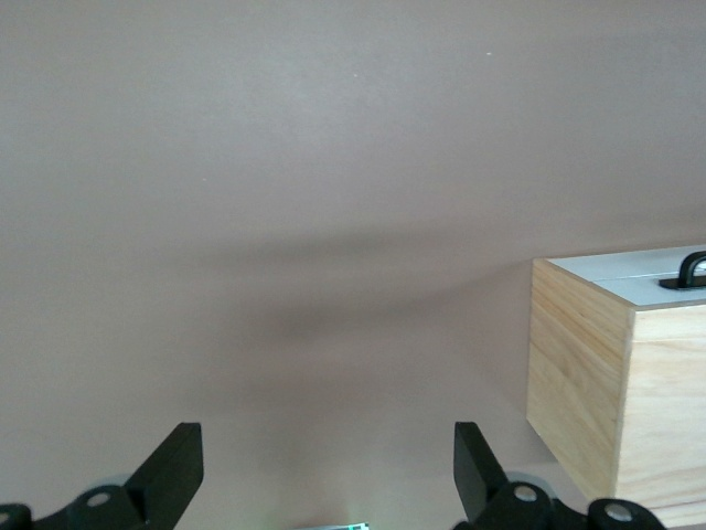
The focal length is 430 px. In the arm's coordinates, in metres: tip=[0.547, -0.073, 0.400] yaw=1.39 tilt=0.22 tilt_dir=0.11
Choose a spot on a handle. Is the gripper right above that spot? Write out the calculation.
Handle: at (687, 281)
Going straight down, the gripper lands at: (328, 226)
Offset right in the image ≈ 0.367 m
Offset up in the image ≈ -0.036 m
Image right, in the arm's axes = (cos(yaw), sin(yaw)) = (cos(1.39), sin(1.39)) = (0.180, 0.984)
Image up, in the arm's axes = (-sin(yaw), cos(yaw)) = (-0.984, 0.180)
Move = offset right × image right + offset up × image up = 0.367 × (0.180, 0.984) + (-0.036) × (-0.984, 0.180) = (0.101, 0.355) m
Goal = tip + move = (0.547, -0.073) + (0.101, 0.355) = (0.648, 0.282) m
Distance to move = √(0.101² + 0.355²) = 0.369 m
Lined up (within 0.02 m)? 0.369 ≥ 0.02, so no
